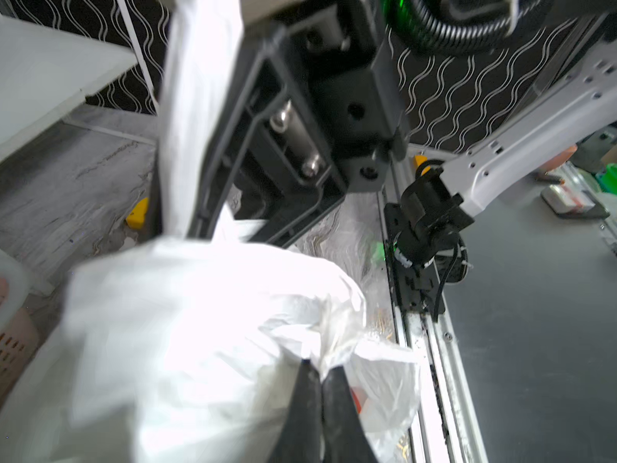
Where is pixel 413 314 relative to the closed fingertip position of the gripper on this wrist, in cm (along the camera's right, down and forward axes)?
(15.3, 7.0, 28.9)

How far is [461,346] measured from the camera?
0.368 meters

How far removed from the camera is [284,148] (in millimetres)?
94

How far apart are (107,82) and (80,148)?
20.6 centimetres

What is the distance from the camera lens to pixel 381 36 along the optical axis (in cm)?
7.9

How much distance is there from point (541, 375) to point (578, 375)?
2.41 inches

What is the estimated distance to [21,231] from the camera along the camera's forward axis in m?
0.388

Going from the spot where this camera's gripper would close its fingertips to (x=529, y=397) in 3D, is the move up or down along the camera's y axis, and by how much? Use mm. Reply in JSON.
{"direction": "down", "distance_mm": 161}

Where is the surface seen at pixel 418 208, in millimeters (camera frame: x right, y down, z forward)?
(149, -29, 337)

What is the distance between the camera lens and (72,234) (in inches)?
15.55

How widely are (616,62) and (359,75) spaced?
307 mm

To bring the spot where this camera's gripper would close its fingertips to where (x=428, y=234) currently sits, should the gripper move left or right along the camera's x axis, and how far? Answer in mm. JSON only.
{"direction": "right", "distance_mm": 158}

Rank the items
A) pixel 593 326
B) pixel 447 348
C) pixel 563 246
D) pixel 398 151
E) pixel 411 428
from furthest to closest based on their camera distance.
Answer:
pixel 563 246, pixel 593 326, pixel 447 348, pixel 411 428, pixel 398 151

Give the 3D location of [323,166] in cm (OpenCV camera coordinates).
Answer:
(0.6, -2.5, 10.2)

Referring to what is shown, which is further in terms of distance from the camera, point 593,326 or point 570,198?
point 570,198

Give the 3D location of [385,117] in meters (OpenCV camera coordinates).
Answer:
(0.028, -0.039, 0.091)

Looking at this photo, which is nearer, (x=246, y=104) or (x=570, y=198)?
(x=246, y=104)

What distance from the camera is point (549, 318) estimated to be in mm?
406

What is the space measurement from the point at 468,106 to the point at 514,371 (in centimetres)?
47.5

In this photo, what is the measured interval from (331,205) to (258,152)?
38mm

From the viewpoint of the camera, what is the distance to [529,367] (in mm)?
361

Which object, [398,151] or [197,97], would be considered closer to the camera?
[197,97]

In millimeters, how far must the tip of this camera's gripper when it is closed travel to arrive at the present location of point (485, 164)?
296

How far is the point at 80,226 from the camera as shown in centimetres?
40.4

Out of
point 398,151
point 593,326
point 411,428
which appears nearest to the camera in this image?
point 398,151

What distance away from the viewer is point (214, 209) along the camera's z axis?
7.1 centimetres

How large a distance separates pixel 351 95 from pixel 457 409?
15.27 inches
